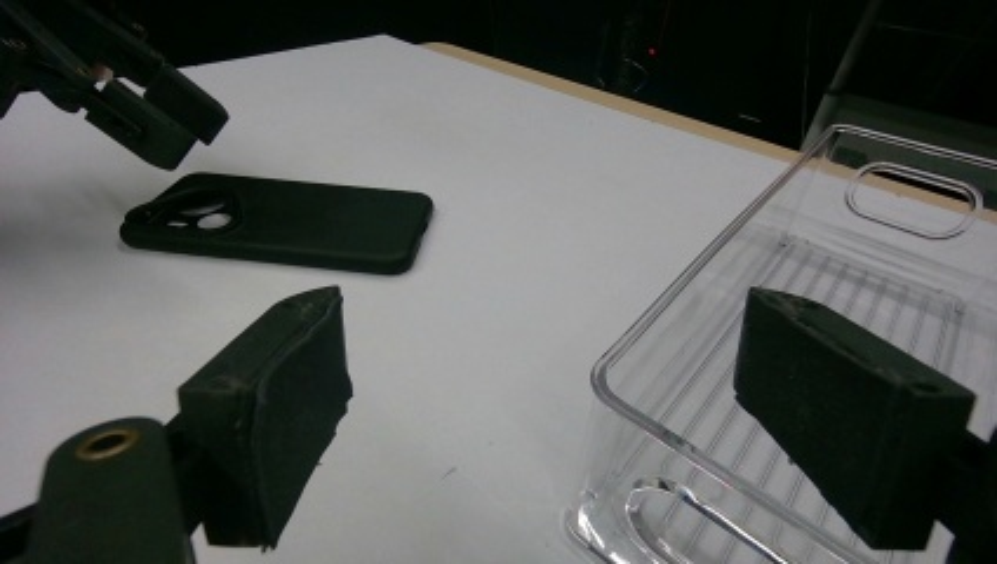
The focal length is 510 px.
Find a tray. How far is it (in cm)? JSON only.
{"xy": [864, 236], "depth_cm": 32.3}
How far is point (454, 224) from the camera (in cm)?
31.7
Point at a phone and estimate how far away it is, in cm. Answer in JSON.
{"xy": [328, 226], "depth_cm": 28.9}
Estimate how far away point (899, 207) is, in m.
0.359
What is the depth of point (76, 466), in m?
0.051
